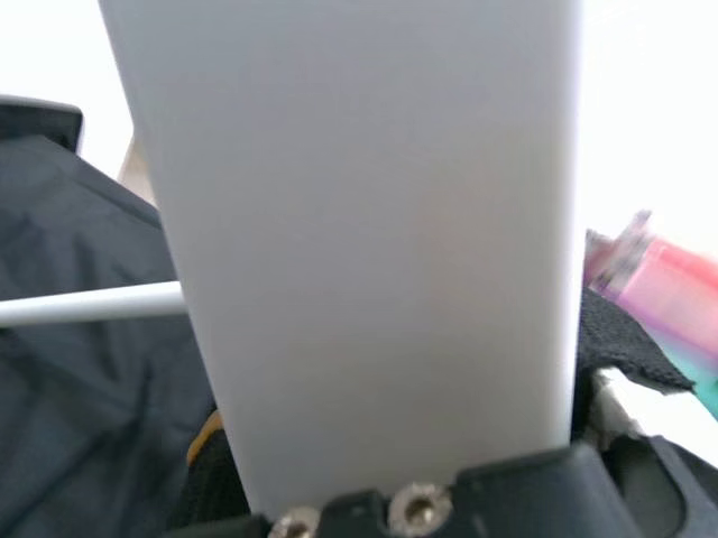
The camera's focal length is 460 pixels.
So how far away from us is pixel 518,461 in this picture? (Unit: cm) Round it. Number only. 5
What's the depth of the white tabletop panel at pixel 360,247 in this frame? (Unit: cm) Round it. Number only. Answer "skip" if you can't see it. 6
